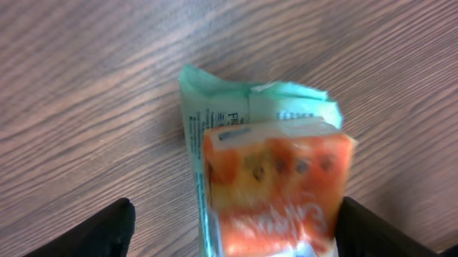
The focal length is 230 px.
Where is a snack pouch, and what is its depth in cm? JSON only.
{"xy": [277, 161], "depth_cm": 7.9}
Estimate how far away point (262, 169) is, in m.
0.079
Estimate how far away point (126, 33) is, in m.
0.185
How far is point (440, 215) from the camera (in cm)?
27.2
